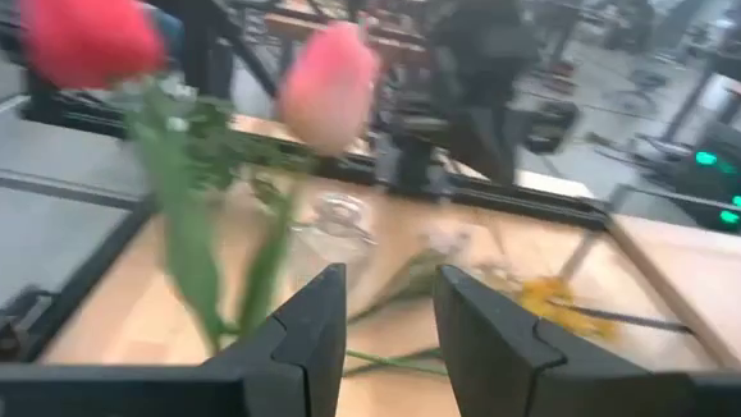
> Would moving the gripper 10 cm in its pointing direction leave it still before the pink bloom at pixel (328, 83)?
no
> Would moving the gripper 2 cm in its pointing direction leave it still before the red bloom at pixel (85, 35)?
yes
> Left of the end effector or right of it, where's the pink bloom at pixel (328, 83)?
left
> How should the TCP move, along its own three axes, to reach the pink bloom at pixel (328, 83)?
1.7 cm left; 4.8 cm up; 5.6 cm forward
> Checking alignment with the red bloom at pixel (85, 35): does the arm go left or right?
left
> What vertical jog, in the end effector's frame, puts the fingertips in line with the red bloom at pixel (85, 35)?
6.4 cm up
